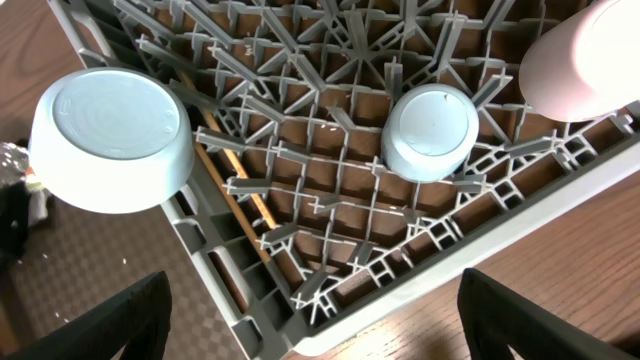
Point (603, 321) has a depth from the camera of 28 cm.
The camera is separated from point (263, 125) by 35 cm.
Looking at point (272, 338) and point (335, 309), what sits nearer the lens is point (272, 338).
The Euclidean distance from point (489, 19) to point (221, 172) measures 30 cm.
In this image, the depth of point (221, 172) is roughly 36 cm.
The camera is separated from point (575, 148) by 27 cm.
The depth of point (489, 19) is 28 cm.
